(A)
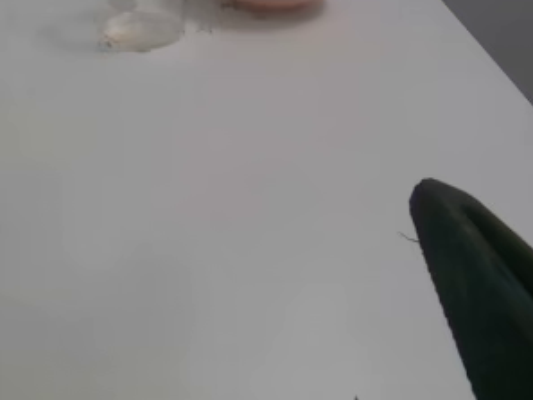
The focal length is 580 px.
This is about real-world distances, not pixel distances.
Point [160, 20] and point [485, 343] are 42.0 centimetres apart.
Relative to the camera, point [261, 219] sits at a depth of 33.1 centimetres.
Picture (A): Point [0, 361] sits 23.5 centimetres from the camera.
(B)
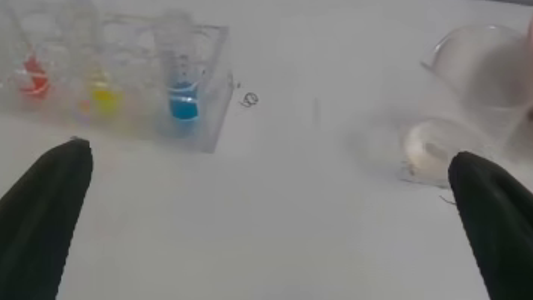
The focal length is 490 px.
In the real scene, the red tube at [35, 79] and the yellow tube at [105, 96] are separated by 7.8 centimetres, point to point.
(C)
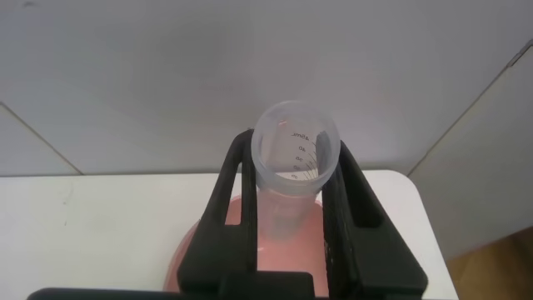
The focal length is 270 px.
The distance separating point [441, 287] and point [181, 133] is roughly 28.4 centimetres.
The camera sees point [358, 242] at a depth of 7.5 centimetres.
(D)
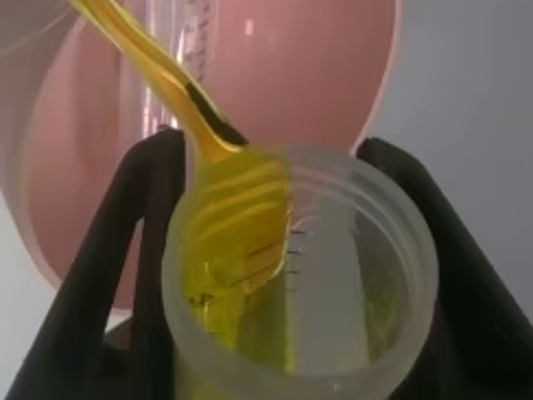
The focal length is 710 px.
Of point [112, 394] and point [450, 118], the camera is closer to point [112, 394].
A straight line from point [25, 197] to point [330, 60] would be 13.9 centimetres long.
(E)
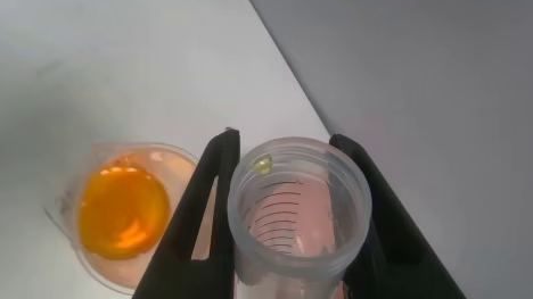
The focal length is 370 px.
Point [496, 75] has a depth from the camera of 24.3 centimetres.
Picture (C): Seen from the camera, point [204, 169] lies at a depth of 31.2 centimetres.
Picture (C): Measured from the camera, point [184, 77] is 20.2 centimetres away.
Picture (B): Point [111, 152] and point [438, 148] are 28.8 centimetres apart.
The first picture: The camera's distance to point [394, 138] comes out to 41.2 centimetres.
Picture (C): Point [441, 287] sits 25.0 centimetres from the camera.
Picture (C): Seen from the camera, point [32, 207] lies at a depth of 28.8 centimetres.
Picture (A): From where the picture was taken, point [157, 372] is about 24.6 centimetres away.
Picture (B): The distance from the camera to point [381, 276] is 37.0 centimetres.
